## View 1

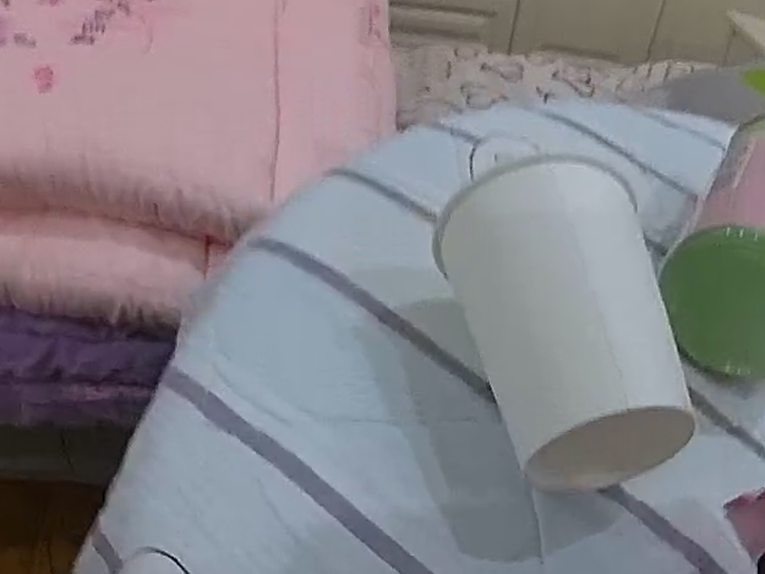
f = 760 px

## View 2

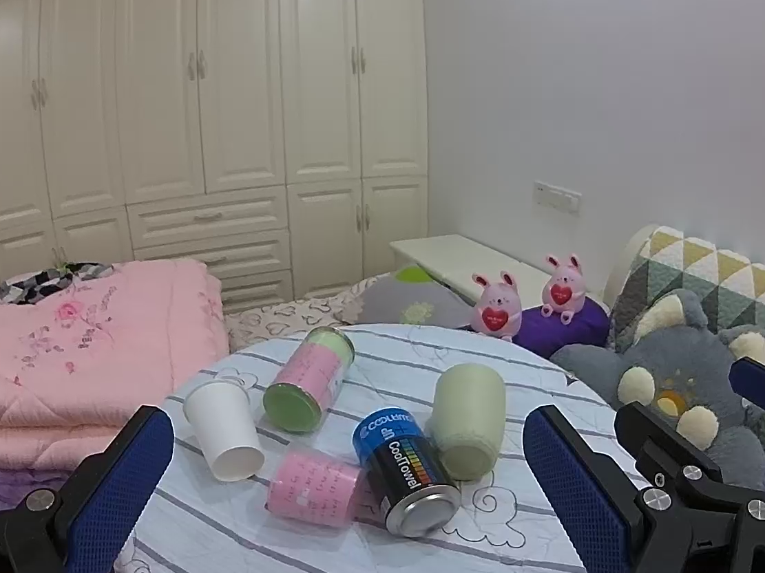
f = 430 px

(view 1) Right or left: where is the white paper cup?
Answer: Right
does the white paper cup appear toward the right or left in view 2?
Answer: Left
